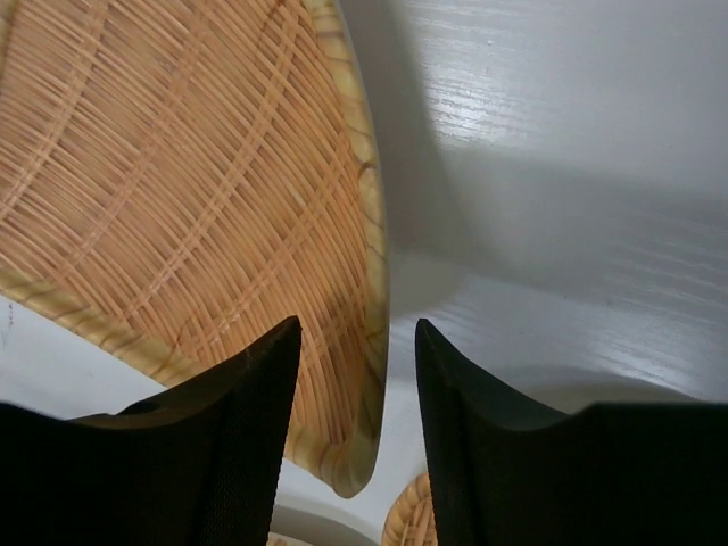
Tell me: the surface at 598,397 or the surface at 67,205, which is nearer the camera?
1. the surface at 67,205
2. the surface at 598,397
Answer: 2. the surface at 598,397
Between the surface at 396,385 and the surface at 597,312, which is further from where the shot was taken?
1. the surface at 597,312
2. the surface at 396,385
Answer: 2. the surface at 396,385
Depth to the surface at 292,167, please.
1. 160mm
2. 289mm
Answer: 1. 160mm
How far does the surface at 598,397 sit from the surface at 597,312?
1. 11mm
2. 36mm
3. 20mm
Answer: 2. 36mm
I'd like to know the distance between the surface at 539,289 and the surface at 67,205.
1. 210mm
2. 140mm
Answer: 1. 210mm
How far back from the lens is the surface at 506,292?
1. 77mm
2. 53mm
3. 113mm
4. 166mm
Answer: 4. 166mm
